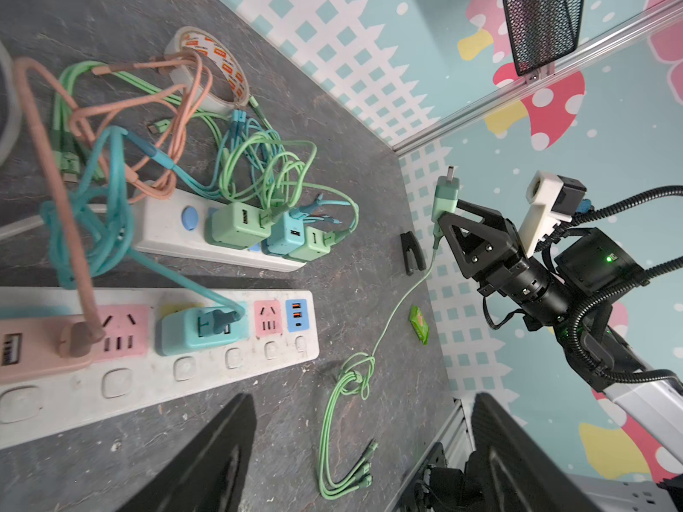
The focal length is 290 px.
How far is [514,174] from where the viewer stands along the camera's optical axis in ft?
2.460

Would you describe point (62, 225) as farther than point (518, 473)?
Yes

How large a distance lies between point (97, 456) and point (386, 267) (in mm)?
508

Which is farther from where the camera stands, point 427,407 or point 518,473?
point 427,407

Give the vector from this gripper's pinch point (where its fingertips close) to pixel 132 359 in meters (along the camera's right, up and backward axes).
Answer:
(-0.148, -0.017, -0.110)

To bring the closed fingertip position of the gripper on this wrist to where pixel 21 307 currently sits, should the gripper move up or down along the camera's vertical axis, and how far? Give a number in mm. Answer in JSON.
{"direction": "up", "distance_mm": 21}

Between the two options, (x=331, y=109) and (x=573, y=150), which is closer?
(x=331, y=109)

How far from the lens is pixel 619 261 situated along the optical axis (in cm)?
30.3

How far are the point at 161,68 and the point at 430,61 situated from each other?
56.4cm

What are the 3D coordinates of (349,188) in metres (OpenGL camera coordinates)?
(0.020, 0.128, -0.579)

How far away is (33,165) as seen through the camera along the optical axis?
21.4 centimetres

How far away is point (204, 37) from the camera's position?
0.342 meters

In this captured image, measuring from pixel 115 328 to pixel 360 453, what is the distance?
1.133 ft

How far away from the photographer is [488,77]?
2.340 feet

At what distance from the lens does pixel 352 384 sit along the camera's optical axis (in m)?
0.432

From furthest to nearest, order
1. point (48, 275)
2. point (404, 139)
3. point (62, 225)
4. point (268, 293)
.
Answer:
point (404, 139) > point (268, 293) > point (48, 275) > point (62, 225)

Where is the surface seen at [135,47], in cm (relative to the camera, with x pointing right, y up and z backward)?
(-20.5, 19.5, -29.5)

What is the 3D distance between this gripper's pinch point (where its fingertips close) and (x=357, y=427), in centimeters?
36.8

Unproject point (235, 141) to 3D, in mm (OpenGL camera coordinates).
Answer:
(-120, 123, -334)

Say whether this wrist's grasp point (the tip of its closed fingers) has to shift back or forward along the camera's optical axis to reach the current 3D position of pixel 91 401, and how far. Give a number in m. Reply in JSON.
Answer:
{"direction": "forward", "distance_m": 0.089}

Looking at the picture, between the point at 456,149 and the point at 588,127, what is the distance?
0.318 meters

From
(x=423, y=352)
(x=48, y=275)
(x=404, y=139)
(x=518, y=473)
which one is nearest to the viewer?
(x=518, y=473)

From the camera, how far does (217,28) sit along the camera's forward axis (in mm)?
390

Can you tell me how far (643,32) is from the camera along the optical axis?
61.1 centimetres

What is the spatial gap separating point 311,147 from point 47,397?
0.432m

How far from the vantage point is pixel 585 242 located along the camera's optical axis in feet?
1.079

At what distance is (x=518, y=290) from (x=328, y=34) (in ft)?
1.740
